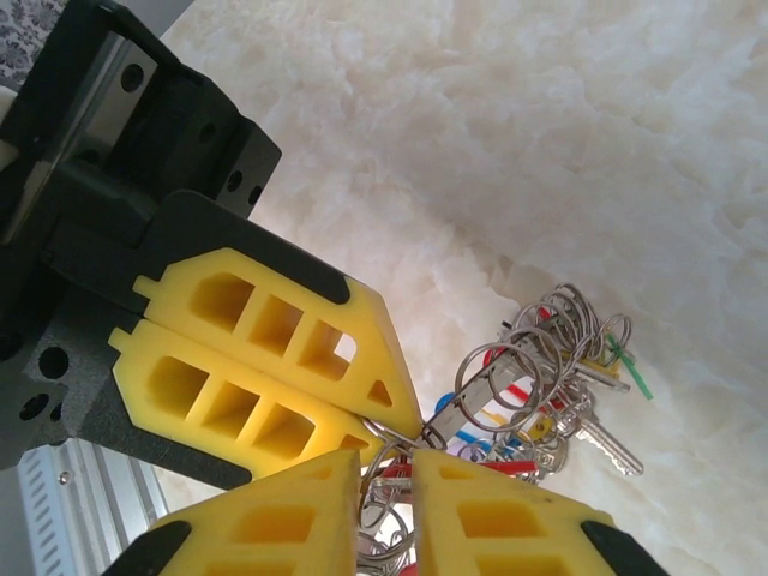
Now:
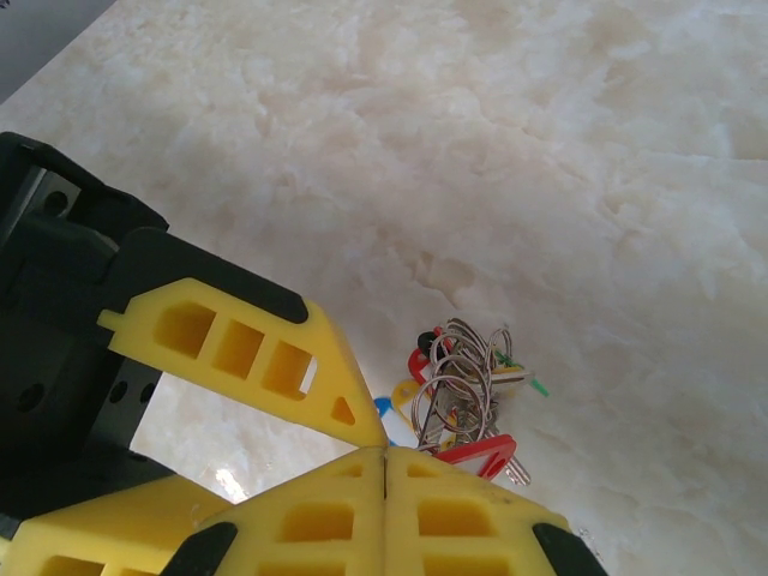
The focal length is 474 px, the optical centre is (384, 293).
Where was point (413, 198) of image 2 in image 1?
[497, 194]
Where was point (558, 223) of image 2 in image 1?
[663, 235]
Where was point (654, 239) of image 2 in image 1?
out of view
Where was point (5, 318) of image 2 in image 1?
moved
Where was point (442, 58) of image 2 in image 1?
[546, 30]
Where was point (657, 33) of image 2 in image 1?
out of view
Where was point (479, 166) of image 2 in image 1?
[575, 161]
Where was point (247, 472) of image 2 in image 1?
hidden
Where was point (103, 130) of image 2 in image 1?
hidden
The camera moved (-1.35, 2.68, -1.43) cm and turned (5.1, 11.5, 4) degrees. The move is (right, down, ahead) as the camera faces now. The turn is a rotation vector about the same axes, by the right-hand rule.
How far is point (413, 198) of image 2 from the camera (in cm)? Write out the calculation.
In image 1: (497, 194)
Lens distortion: small
With the camera's turn undone = (497, 194) rotated by (-5.1, -11.5, -4) degrees = (394, 235)
Disparity in y = 235 - 198 = 37 px
Pixels from centre = 235 - 293 = -58 px
Depth = (focal length * move down - pixels from centre * move ahead) / disparity = (474 * 2.68 - (-58) * (-1.43)) / 37 = (1270.32 - 82.94) / 37 = 1187.38 / 37 = 32.1 cm
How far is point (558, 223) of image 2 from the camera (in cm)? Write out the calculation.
In image 1: (663, 235)
Lens distortion: small
With the camera's turn undone = (663, 235) rotated by (-5.1, -11.5, -4) degrees = (543, 266)
Disparity in y = 266 - 223 = 43 px
Pixels from centre = 266 - 293 = -27 px
Depth = (focal length * move down - pixels from centre * move ahead) / disparity = (474 * 2.68 - (-27) * (-1.43)) / 43 = (1270.32 - 38.61) / 43 = 1231.71 / 43 = 28.6 cm
